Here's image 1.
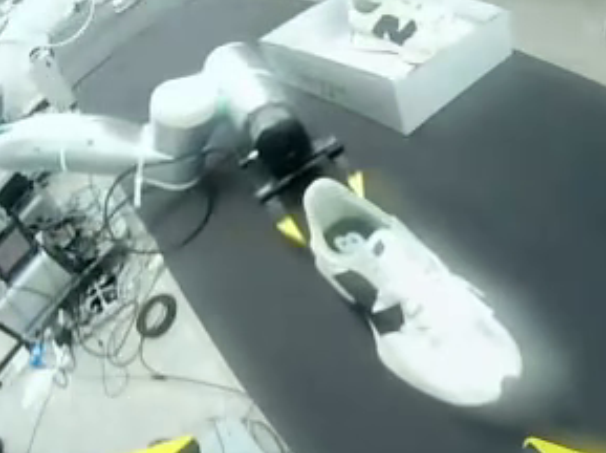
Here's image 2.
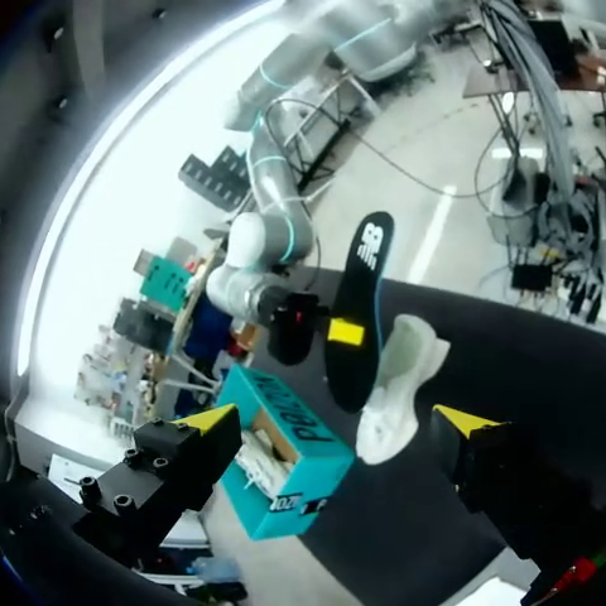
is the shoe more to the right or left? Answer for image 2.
right
